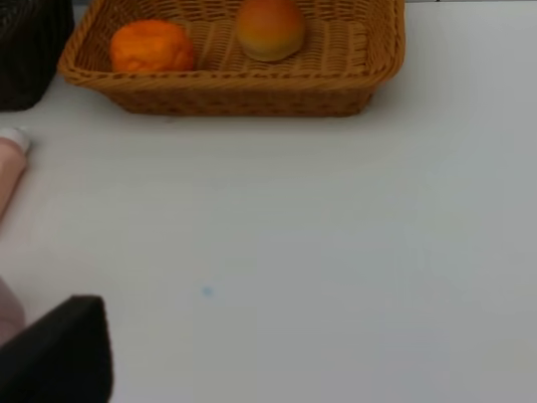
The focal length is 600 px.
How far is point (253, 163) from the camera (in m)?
0.51
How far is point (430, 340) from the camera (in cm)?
39.4
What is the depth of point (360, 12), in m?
0.62
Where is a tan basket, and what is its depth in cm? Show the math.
Location: (242, 96)
Edge pixels: (68, 40), (405, 35)
Size in pixels = √((405 - 68)² + (40 - 35)²) = 337 px
True size ≈ 29.1 cm
Depth = focal length × true size / size in pixels = 600 × 29.1 / 337 = 51.8 cm
